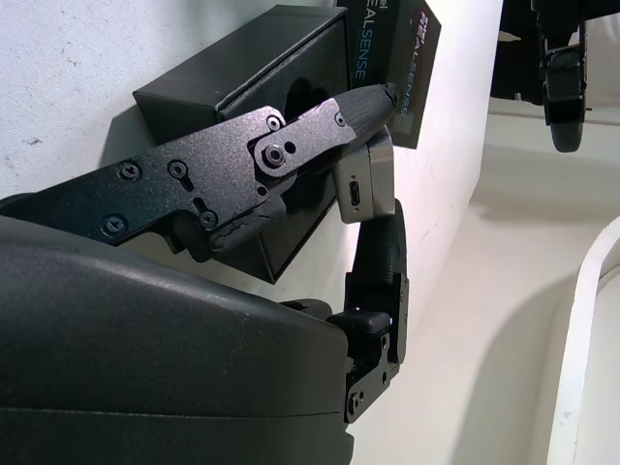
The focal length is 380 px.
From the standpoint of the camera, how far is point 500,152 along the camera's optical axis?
123.9cm

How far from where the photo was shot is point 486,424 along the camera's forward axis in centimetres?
89.0

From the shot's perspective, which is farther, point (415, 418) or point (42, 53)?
point (415, 418)

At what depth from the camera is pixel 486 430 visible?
2.900 feet

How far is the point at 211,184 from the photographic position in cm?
8.2

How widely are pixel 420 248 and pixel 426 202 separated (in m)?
0.077

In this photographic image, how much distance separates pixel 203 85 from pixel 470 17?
0.507 m

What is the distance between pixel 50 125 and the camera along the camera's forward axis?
0.111 metres

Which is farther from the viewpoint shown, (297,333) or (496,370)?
(496,370)

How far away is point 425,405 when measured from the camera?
36.24 inches

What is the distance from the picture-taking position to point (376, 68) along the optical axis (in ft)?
0.711

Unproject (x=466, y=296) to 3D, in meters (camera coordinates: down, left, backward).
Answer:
(0.172, -0.402, -1.029)

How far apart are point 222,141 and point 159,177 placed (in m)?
0.017

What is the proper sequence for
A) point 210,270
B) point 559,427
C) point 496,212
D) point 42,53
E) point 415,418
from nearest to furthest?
point 42,53 → point 210,270 → point 559,427 → point 415,418 → point 496,212

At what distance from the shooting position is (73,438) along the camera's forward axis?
4.7cm

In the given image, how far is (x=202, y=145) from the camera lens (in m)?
0.082

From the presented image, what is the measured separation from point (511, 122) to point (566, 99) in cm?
120.7

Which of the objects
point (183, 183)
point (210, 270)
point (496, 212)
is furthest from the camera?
point (496, 212)

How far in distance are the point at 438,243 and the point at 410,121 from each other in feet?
1.511

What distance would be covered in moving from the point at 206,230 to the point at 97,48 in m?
0.080

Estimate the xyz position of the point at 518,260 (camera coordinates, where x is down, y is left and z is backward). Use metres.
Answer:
(0.073, -0.555, -1.047)

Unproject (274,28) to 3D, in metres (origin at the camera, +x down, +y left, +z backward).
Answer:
(-0.082, 0.017, -0.151)

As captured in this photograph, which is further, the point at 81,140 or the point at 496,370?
the point at 496,370
